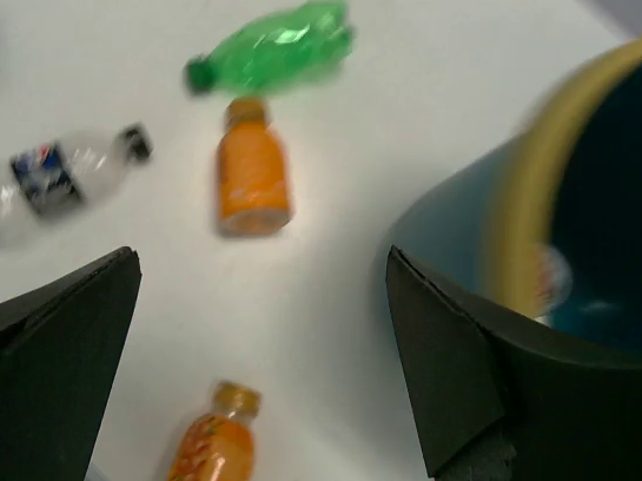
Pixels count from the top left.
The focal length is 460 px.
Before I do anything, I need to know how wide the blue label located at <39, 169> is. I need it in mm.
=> 36 millimeters
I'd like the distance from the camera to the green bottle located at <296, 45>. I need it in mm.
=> 420 millimeters
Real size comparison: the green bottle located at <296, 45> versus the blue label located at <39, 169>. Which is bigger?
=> the green bottle
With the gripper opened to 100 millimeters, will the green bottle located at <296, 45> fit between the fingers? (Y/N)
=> Y
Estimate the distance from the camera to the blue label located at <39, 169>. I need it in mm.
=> 371 millimeters
